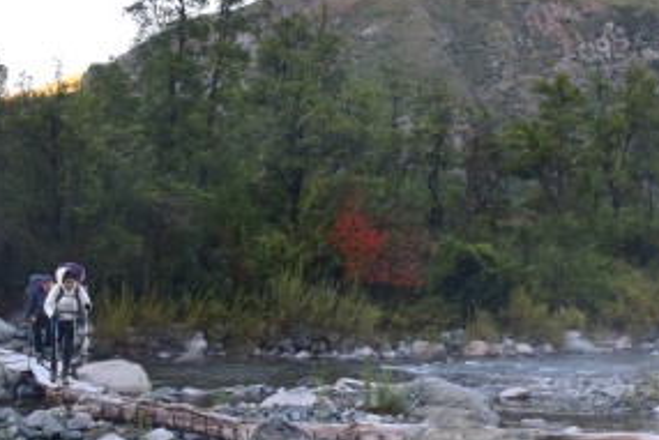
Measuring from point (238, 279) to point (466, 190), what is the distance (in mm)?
9998

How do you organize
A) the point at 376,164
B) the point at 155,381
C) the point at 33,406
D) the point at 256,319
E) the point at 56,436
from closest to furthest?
the point at 56,436 → the point at 33,406 → the point at 155,381 → the point at 256,319 → the point at 376,164

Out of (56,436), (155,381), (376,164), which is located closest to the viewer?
(56,436)

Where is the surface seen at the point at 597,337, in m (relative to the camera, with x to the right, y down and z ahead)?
(7.53, 3.30, 29.44)

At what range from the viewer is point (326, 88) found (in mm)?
31296

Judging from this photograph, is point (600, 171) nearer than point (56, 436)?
No

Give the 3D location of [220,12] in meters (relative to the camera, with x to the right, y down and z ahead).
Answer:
(-3.02, -5.77, 30.07)

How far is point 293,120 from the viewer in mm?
29027

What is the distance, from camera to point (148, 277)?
26.4 m

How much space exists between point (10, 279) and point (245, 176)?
21.3 feet

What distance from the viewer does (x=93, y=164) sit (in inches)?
1012

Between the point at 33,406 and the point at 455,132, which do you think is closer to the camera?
the point at 33,406

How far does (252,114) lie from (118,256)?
595cm

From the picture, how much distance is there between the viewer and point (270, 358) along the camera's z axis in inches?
937

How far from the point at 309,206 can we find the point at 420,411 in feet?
49.9

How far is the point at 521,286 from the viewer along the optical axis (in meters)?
29.6

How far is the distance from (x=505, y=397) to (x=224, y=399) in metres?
4.46

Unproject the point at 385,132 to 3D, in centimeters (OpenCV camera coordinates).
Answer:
(167, -257, 3136)

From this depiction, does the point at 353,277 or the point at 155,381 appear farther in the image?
the point at 353,277

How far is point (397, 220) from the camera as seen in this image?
30101 millimetres

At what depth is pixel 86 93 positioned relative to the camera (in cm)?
2610

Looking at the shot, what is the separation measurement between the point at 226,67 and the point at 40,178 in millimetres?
6245

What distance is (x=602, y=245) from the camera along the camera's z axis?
3461 centimetres
